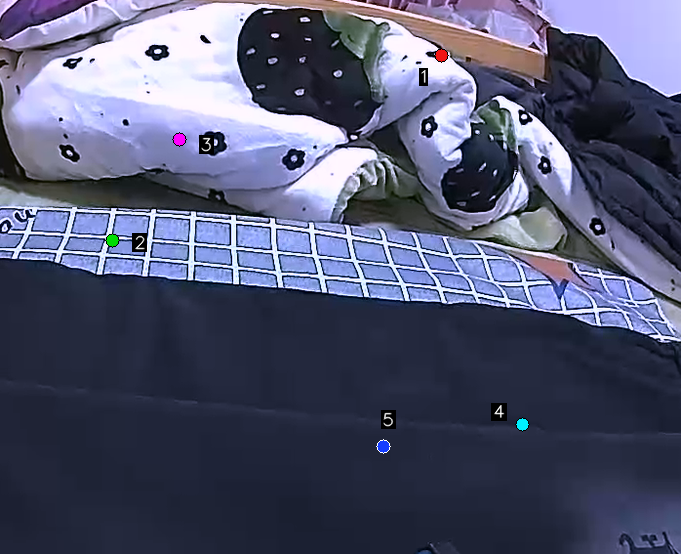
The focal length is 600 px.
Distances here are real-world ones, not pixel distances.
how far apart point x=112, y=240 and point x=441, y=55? 0.449 meters
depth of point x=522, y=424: 0.469 meters
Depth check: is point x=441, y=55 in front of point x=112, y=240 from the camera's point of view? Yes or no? no
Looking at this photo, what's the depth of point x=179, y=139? 0.608 meters
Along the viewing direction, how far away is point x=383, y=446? 0.380 meters
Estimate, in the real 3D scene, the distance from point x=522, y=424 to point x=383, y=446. 0.152 meters
